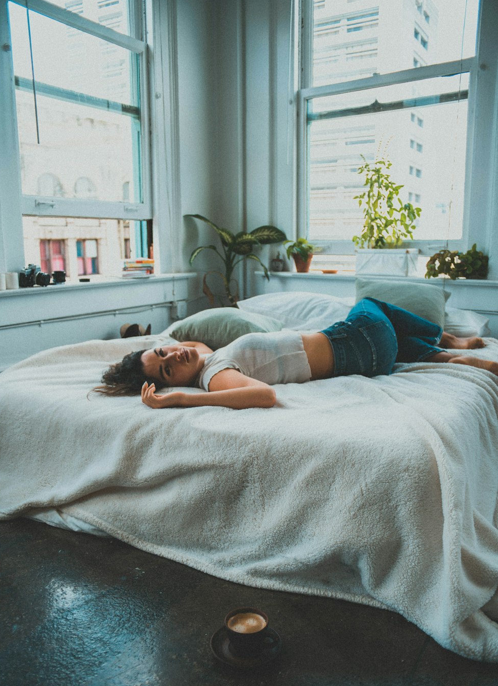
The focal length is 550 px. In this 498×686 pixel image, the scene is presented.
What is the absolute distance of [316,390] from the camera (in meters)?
2.08

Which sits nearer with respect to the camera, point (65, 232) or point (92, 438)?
point (92, 438)

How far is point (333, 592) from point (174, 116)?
3345 mm

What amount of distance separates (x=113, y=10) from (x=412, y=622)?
12.1 feet

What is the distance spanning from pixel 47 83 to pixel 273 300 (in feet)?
5.74

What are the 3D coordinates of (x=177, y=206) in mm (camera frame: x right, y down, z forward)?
(-511, -969, 3950)

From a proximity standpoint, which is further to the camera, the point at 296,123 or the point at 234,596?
the point at 296,123

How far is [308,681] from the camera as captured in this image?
3.91 ft

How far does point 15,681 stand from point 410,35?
3939 mm

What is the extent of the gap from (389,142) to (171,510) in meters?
3.04

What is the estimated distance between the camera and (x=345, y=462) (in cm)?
147

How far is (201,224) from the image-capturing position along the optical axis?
418cm

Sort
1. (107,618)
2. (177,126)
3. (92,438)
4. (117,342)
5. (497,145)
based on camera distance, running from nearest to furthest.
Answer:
(107,618) < (92,438) < (117,342) < (497,145) < (177,126)

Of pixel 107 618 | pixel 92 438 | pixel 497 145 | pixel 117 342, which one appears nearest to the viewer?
pixel 107 618

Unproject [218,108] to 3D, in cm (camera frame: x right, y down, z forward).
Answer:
(-23, -178, 423)

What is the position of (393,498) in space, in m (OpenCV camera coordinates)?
(0.36, 0.39, 1.40)

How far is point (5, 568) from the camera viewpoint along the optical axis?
1634 millimetres

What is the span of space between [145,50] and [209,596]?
3.43m

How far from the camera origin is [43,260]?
3.27 meters

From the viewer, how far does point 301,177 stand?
4.13 m

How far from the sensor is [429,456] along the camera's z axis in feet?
4.66

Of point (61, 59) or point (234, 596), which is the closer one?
point (234, 596)

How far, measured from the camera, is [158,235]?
12.6 ft
